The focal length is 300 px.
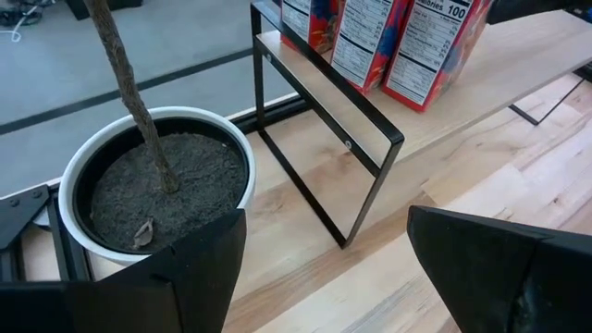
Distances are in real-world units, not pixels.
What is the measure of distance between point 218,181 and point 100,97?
68.39 inches

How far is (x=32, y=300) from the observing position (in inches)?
1.38

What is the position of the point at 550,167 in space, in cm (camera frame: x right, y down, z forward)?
(36.3, -0.2, 42.7)

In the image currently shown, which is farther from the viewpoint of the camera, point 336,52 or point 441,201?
point 441,201

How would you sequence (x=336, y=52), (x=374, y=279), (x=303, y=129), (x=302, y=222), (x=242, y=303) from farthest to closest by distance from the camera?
(x=303, y=129) → (x=302, y=222) → (x=374, y=279) → (x=242, y=303) → (x=336, y=52)

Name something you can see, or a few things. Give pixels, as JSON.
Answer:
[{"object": "plant pot", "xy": [158, 176]}]

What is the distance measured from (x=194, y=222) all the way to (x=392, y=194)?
0.842ft

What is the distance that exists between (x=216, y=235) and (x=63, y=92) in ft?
6.639

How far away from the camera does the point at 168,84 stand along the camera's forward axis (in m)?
1.701

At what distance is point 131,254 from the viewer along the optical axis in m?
0.179

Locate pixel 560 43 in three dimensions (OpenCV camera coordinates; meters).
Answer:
(0.305, -0.147, 0.346)

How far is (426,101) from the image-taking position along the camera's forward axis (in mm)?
246

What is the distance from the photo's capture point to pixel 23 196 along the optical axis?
1.040 ft

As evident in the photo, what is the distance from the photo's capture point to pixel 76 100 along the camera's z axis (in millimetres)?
1577

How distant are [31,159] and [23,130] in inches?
8.27

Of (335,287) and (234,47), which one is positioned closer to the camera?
(335,287)

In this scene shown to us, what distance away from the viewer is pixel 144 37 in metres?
1.947

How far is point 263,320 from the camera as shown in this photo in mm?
288
